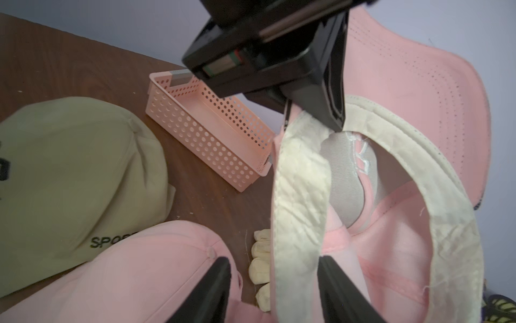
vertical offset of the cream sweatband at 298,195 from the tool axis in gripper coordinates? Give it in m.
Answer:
0.032 m up.
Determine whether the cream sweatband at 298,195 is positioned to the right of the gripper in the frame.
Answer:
Yes
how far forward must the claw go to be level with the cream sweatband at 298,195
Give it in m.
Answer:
Approx. 0.014 m.
